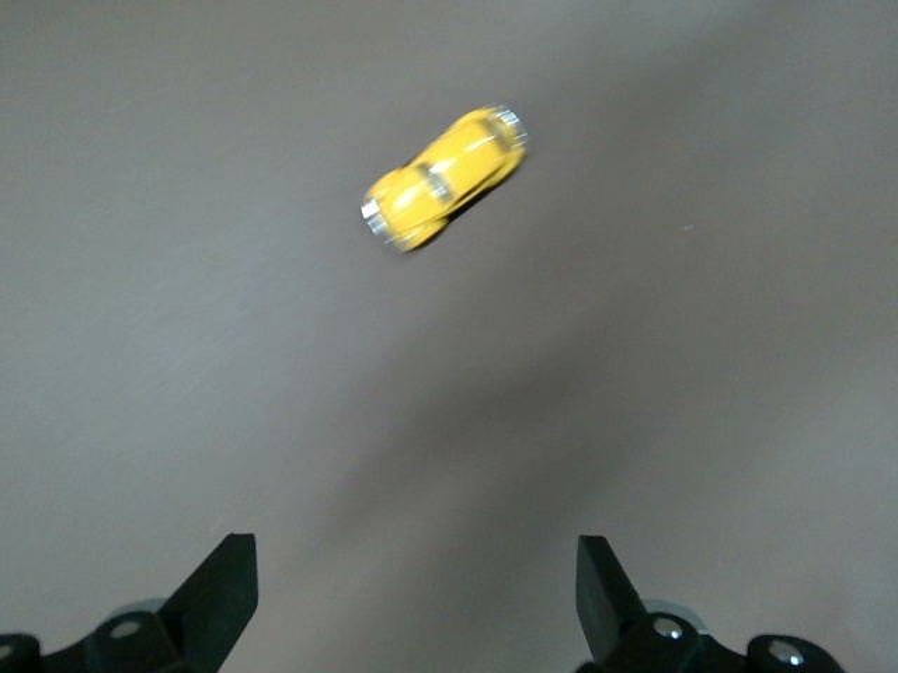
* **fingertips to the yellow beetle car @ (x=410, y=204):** left by 0.7 inches, up by 5.2 inches, forward by 7.3 inches
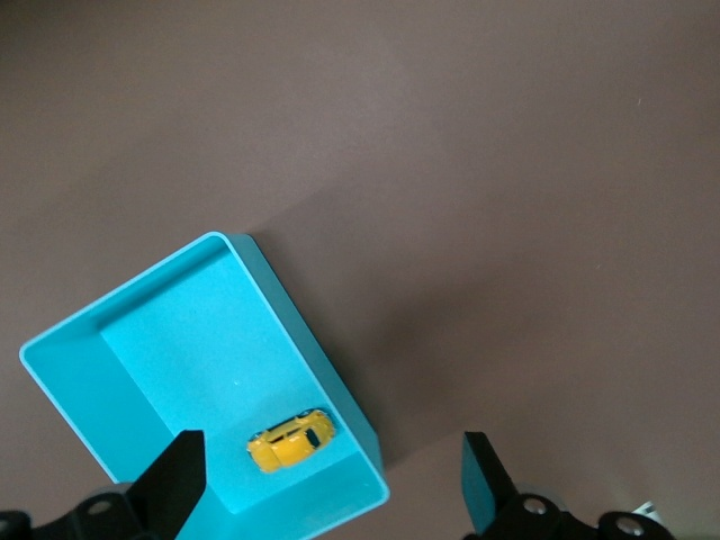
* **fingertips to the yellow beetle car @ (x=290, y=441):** left by 2.9 inches, down by 6.2 inches, forward by 12.5 inches
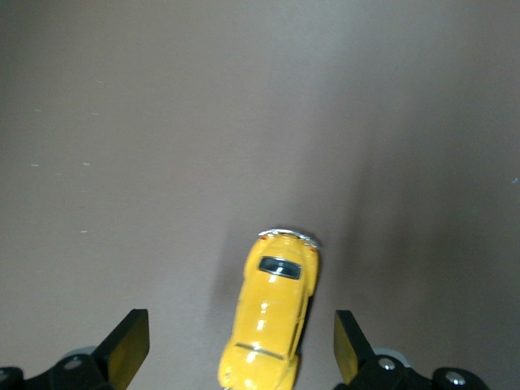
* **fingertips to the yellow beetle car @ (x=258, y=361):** right by 0.3 inches, down by 1.4 inches, forward by 0.7 inches
